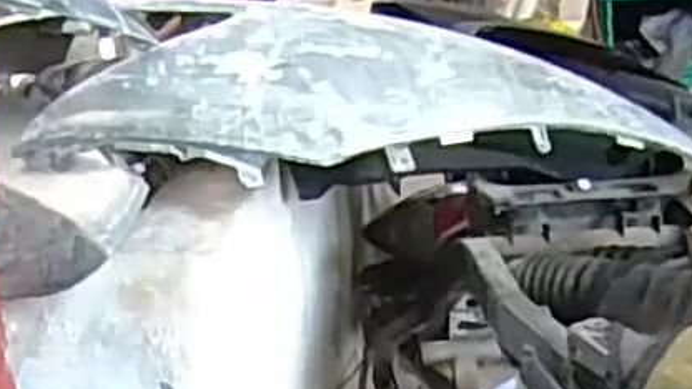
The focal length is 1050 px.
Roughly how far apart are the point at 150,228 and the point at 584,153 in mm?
458

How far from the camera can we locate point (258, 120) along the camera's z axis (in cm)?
82.7

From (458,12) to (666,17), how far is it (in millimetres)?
1583

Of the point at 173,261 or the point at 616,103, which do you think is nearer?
the point at 173,261

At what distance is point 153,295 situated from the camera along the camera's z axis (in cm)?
82.8

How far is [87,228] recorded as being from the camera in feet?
2.579

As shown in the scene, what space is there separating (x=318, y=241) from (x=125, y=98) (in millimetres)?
404

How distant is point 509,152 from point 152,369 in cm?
34.3

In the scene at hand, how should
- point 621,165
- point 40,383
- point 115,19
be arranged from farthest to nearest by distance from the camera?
point 621,165
point 40,383
point 115,19

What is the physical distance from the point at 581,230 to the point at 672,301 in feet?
0.839

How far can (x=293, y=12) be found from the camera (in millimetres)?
892

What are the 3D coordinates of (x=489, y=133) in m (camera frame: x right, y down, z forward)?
(0.117, -0.049, 0.854)

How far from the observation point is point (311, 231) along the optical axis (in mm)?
1156

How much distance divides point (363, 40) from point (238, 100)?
0.122 metres

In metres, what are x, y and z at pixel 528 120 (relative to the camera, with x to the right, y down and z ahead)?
(0.149, -0.061, 0.863)

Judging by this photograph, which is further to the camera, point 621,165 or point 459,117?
point 621,165

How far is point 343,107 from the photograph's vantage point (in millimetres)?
836

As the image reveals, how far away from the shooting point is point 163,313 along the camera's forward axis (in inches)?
32.70

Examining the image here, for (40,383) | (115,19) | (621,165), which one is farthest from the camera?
(621,165)

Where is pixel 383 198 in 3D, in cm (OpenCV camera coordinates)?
(6.1, 0.7, 173.3)

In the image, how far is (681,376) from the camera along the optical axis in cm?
66.9

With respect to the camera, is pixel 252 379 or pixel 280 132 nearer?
pixel 280 132

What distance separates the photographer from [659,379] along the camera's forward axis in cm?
67.5
